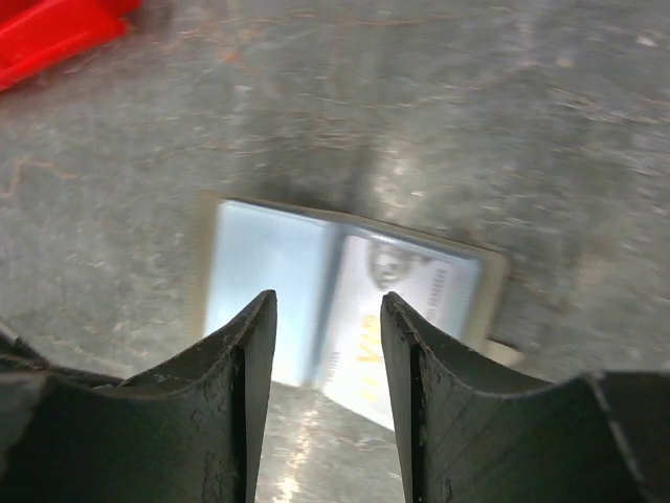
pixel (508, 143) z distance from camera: 17.2 cm.
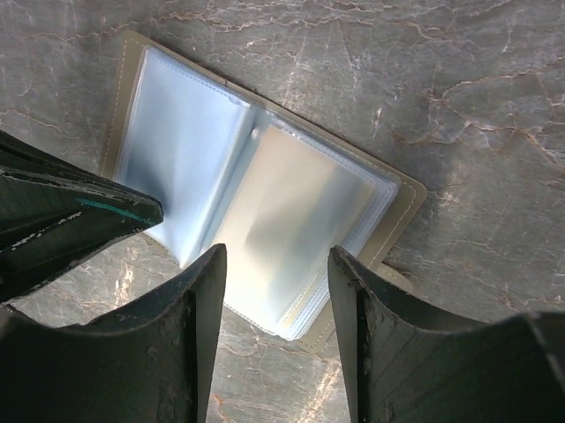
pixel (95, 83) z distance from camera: 18.9 cm.
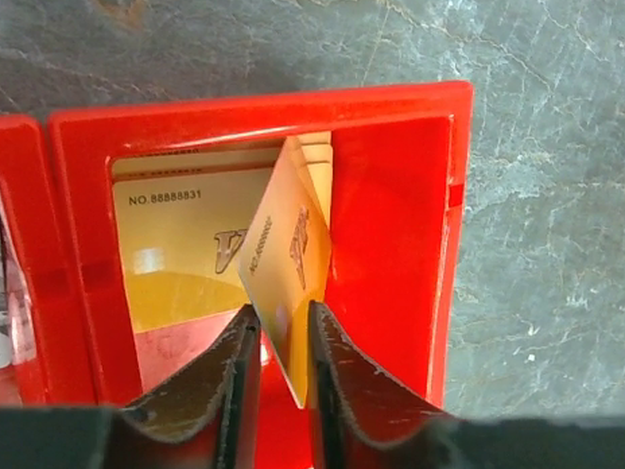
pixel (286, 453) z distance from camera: 22.8 cm.
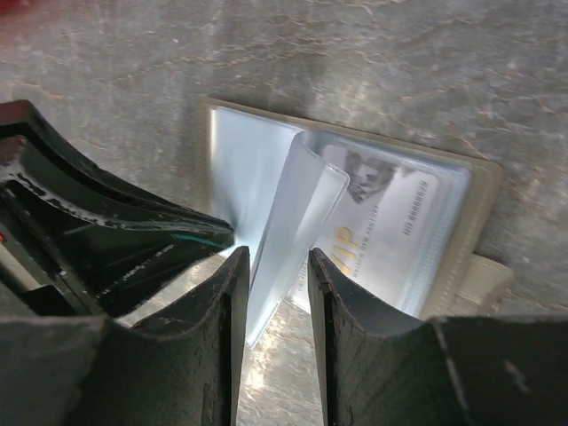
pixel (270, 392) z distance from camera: 24.2 cm.
